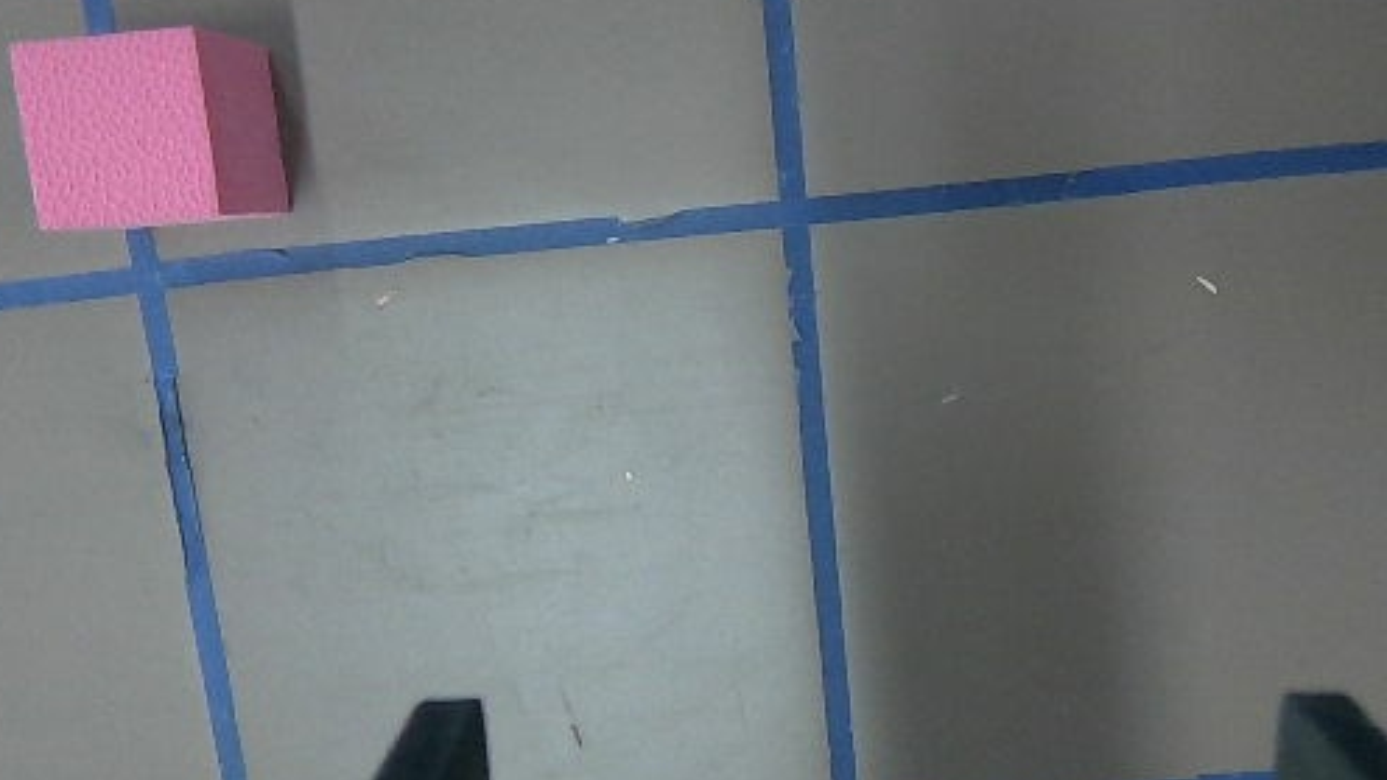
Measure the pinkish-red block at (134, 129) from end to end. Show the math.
Actual size ≈ 7.9 cm
Edge pixels: (25, 141), (276, 115)
Size in the image = √((276 − 25)² + (141 − 115)²) = 252 px
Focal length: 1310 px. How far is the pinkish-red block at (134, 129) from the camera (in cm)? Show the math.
Distance = focal length × actual size / size in the image = 1310 × 7.9 / 252 = 41.1 cm
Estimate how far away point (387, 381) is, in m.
0.486
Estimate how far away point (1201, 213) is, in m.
0.470
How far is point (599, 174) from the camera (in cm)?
47.1
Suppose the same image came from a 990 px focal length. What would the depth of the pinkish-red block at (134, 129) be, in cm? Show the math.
Distance = focal length × actual size / size in the image = 990 × 7.9 / 252 = 31.0 cm
